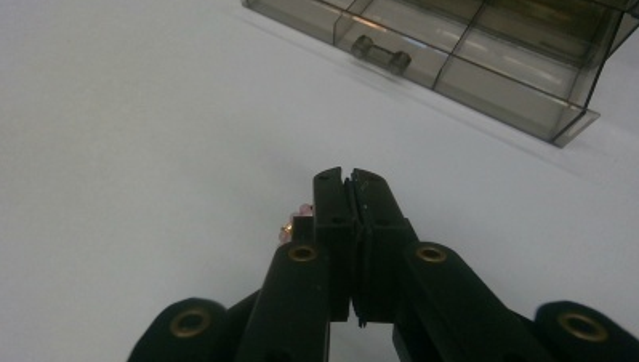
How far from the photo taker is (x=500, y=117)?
0.205 metres

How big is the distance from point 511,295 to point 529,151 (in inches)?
3.34

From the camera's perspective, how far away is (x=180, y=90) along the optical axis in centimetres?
21.5

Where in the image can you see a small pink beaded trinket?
(305, 210)

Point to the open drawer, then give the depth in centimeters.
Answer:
(454,61), 19.4 centimeters

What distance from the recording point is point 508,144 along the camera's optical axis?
0.201m

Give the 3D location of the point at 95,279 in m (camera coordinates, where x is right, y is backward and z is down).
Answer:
(-0.106, -0.160, 0.046)

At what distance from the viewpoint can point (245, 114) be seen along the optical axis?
207 mm

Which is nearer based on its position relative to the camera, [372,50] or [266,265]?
[266,265]

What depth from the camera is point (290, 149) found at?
0.644ft

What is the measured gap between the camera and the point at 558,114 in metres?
0.184

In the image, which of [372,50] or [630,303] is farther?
[372,50]

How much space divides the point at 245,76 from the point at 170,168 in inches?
3.03

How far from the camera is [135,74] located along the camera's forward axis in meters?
0.220

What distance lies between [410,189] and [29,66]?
0.830 feet

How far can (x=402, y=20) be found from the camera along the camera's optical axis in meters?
0.247

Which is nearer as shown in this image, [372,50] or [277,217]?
[277,217]

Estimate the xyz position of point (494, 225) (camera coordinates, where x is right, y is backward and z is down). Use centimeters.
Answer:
(8.8, -17.8, 2.2)
